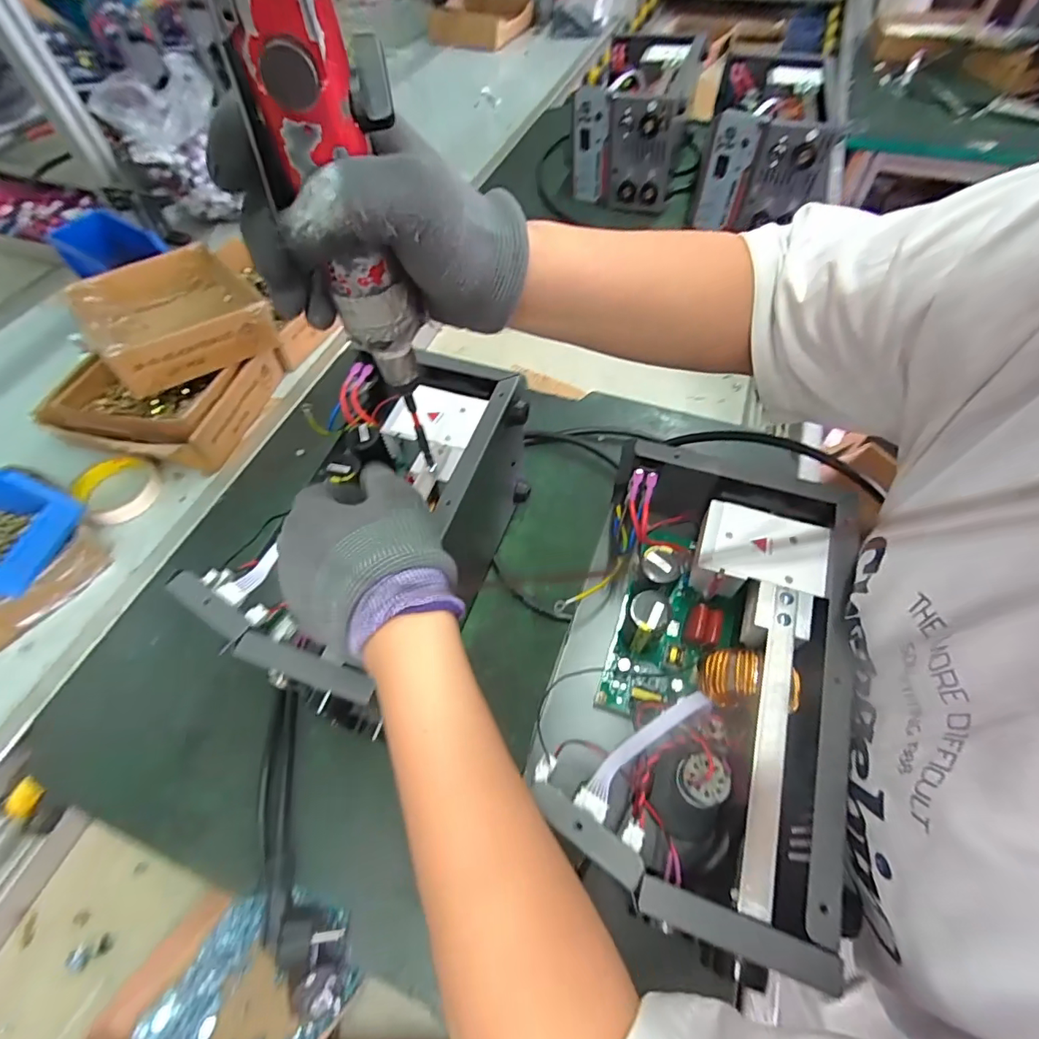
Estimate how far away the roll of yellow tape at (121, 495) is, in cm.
59.0
